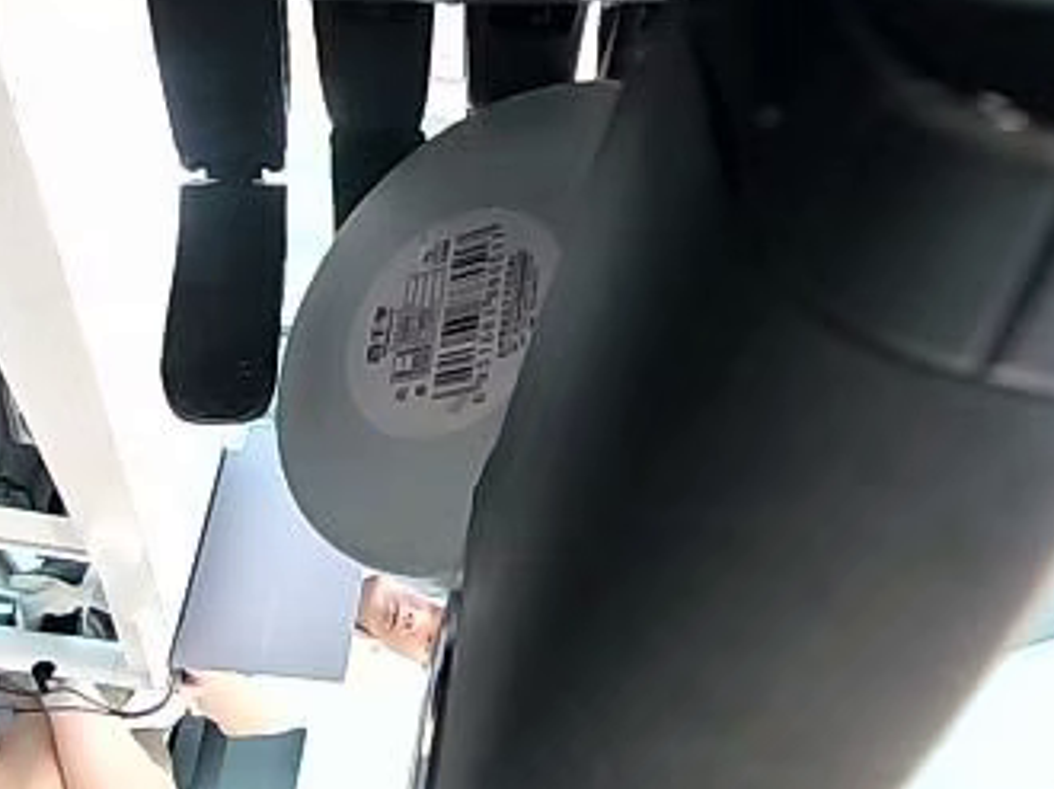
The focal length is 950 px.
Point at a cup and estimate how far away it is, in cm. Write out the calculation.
Position in the image: (432, 327)
Edges: (340, 551), (487, 105)
Apparent size = √((487 − 340)² + (551 − 105)²) = 470 px
Real size ≈ 6.0 cm
Distance = focal length × real size / apparent size = 950 × 6.0 / 470 = 12.1 cm
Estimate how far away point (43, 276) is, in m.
0.33
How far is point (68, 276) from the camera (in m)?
0.34
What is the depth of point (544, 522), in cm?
5.9
